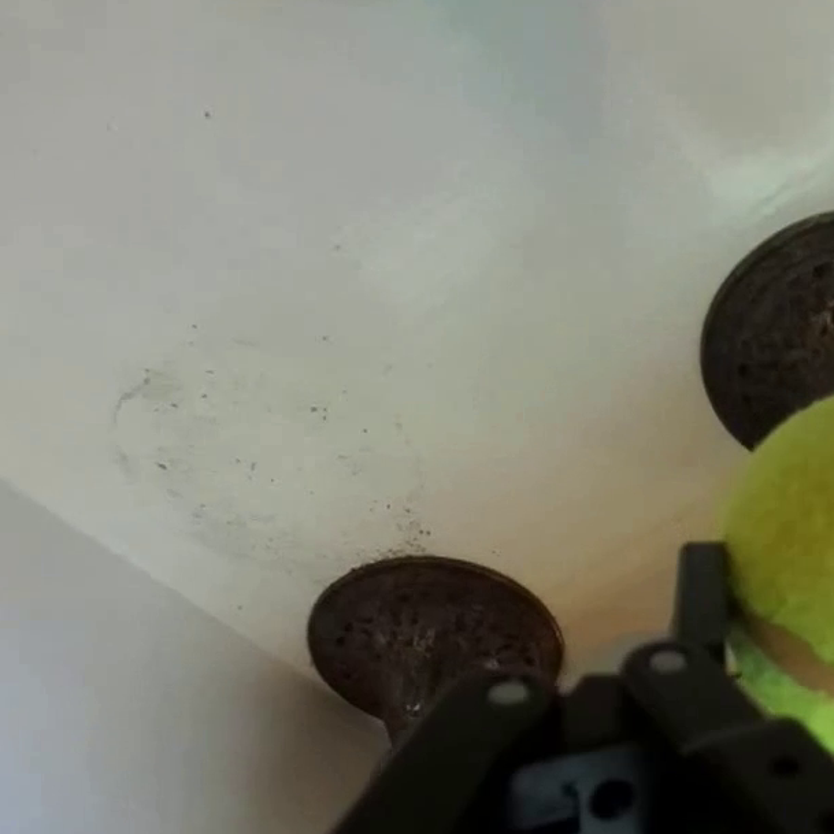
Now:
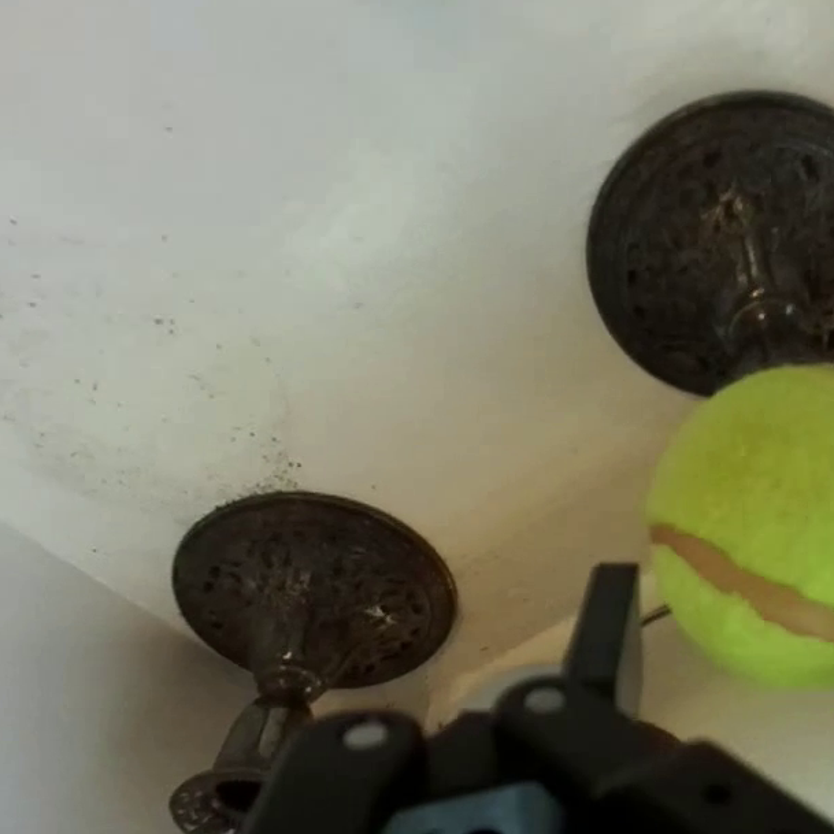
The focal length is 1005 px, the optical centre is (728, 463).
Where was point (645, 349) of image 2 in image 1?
[751, 432]
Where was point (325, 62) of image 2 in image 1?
[476, 189]
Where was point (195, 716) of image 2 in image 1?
[325, 758]
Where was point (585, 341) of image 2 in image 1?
[694, 425]
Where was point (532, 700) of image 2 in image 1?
on the gripper
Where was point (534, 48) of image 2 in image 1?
[663, 175]
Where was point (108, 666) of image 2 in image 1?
[252, 713]
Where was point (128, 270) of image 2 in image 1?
[290, 366]
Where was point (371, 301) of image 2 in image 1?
[503, 391]
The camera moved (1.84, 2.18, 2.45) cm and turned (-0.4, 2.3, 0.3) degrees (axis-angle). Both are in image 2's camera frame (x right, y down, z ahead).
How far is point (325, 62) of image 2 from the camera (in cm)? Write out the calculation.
In image 1: (476, 189)
Lens distortion: small
Without the rotation = (476, 189) rotated by (0.4, -2.3, -0.3) degrees = (431, 180)
Disparity in y = 180 - 62 = 118 px
Pixels from centre = 180 - 463 = -283 px
Depth = (focal length × move down - pixels from centre × move ahead) / disparity = (1005 × 2.18 - (-283) × 2.45) / 118 = (2190.9 - (-693.35)) / 118 = 2884.25 / 118 = 24.4 cm
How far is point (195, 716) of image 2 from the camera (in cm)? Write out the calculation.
In image 1: (325, 758)
Lens distortion: small
Without the rotation = (325, 758) rotated by (0.4, -2.3, -0.3) degrees = (280, 758)
Disparity in x = 280 - 195 = 85 px
Pixels from centre = 280 - 728 = -448 px
Depth = (focal length × move right - pixels from centre × move ahead) / disparity = (1005 × 1.84 - (-448) × 2.45) / 85 = (1849.2 - (-1097.6)) / 85 = 2946.8 / 85 = 34.7 cm
